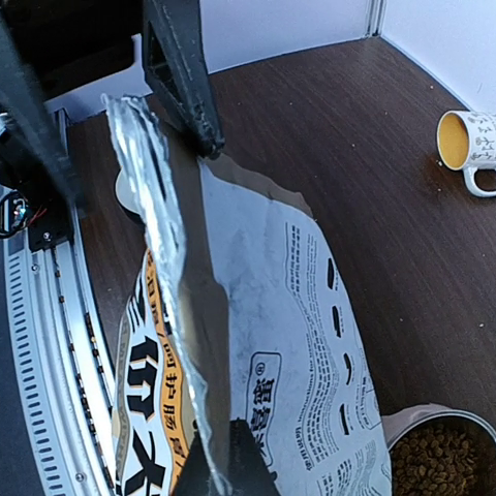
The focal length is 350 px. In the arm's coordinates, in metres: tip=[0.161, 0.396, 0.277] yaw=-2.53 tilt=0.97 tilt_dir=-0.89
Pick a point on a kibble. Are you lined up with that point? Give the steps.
Kibble: pixel (435, 459)
Spot straight below the gripper: (250, 438)
Gap right in the image ≈ 0.166 m
Gap up in the image ≈ -0.043 m
Image right, in the arm's axes = (cos(yaw), sin(yaw)) = (cos(-2.53), sin(-2.53)) = (-0.819, -0.574)
Image up, in the arm's axes = (-sin(yaw), cos(yaw)) = (0.574, -0.819)
Move = gap right × image right + gap up × image up = 0.166 × (-0.819, -0.574) + (-0.043) × (0.574, -0.819) = (-0.161, -0.060) m
New position = tip + move = (0.161, 0.396) + (-0.161, -0.060) = (0.000, 0.336) m
Length of the move = √((-0.161)² + (-0.060)²) = 0.172 m
Lined up (within 0.02 m)? 0.172 ≥ 0.02, so no
